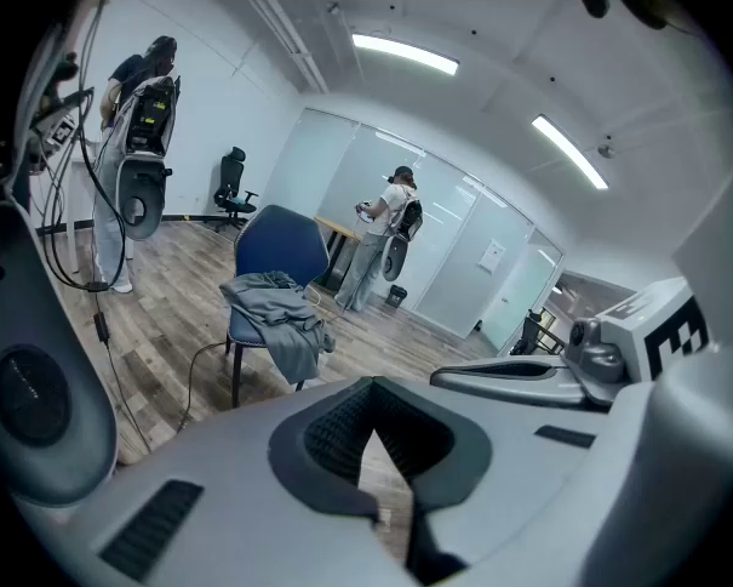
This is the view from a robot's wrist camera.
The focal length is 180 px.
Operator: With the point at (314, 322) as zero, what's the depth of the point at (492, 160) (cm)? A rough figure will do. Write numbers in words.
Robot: one hundred thirty-one centimetres
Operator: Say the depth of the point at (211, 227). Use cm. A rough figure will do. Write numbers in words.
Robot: two hundred three centimetres
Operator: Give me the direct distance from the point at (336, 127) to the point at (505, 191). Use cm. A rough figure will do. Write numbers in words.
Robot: two hundred eighty-one centimetres
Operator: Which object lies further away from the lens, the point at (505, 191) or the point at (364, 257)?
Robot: the point at (505, 191)
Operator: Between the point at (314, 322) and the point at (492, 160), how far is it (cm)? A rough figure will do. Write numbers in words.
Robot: three hundred twenty-seven centimetres
